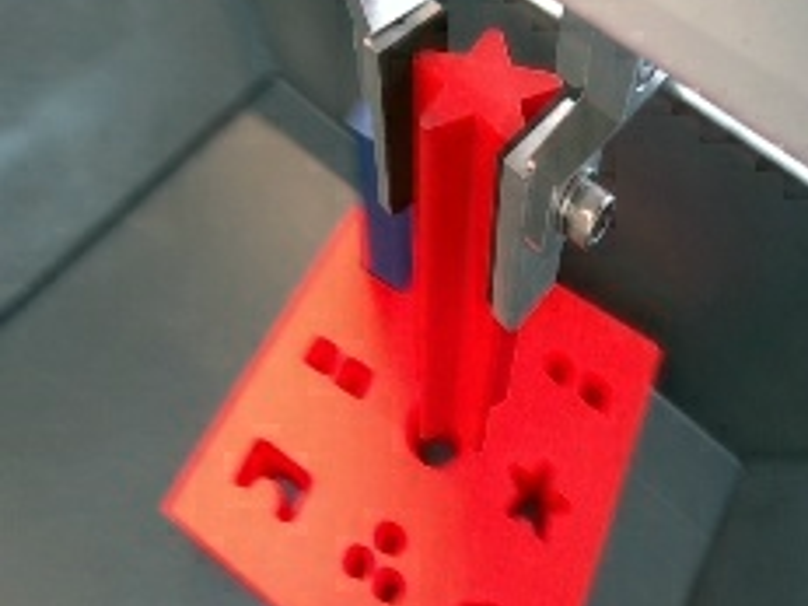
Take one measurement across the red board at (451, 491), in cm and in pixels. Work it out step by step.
True size ≈ 22.9 cm
Edge pixels: (253, 367), (588, 577)
Size in pixels = sqrt((588 - 253)^2 + (577 - 367)^2) = 395 px
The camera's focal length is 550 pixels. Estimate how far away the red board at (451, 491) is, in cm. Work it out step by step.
Depth = focal length * true size / size in pixels = 550 * 22.9 / 395 = 31.9 cm
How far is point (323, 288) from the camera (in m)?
0.383
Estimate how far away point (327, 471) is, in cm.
33.1
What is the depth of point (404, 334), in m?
0.370
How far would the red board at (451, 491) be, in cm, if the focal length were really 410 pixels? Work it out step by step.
Depth = focal length * true size / size in pixels = 410 * 22.9 / 395 = 23.8 cm
